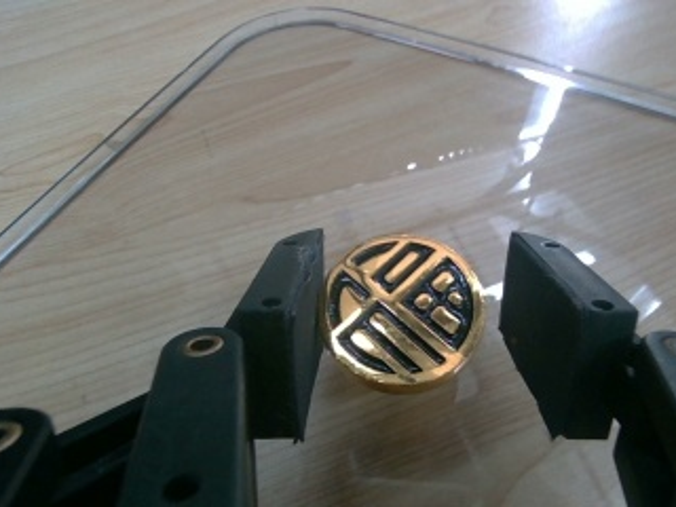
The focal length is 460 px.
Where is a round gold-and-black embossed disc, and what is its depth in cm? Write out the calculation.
Location: (402, 292)
Opposite edges: (403, 235), (403, 391)
Size in the image = 391 - 235 = 156 px
True size ≈ 2.9 cm
Depth = focal length * true size / size in the image = 460 * 2.9 / 156 = 8.6 cm
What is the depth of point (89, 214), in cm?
15.0
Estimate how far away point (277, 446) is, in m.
0.110
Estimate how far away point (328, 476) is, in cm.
10.6
